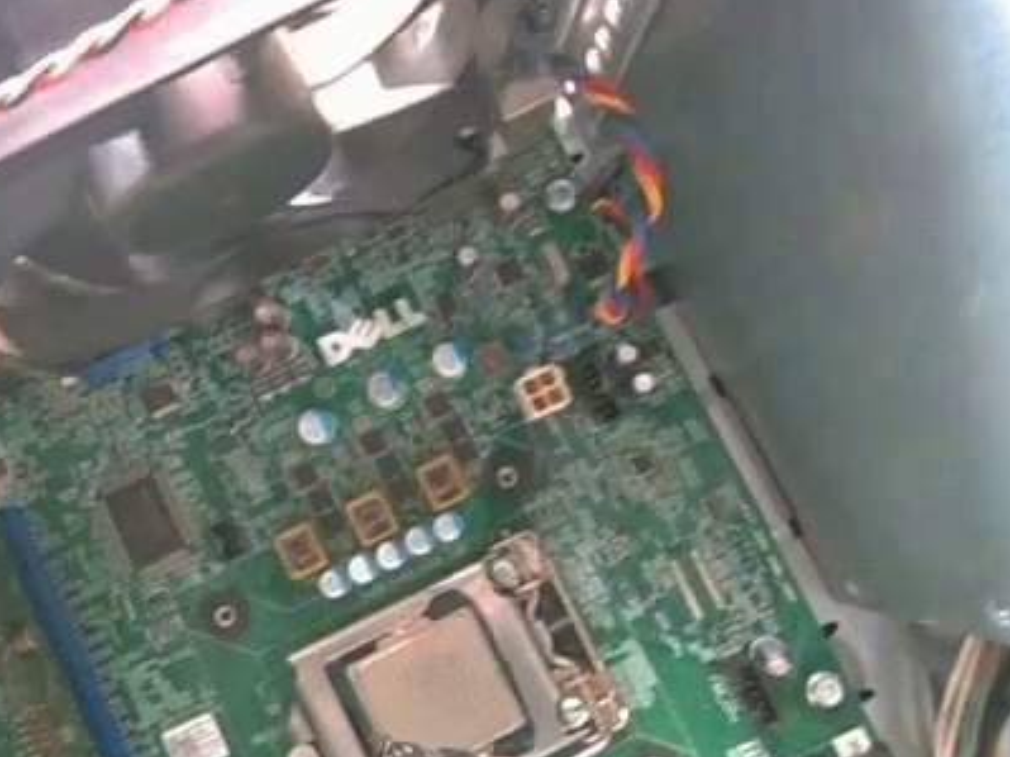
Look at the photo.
* **width of the chip located at x=137, y=505 in scene:** 0.6 in.
* **the white label located at x=386, y=325 camera distance:** 9.7 in.
* **the chip located at x=137, y=505 longest dimension:** 0.8 in.
* **the chip located at x=137, y=505 depth from viewpoint:** 9.6 in.
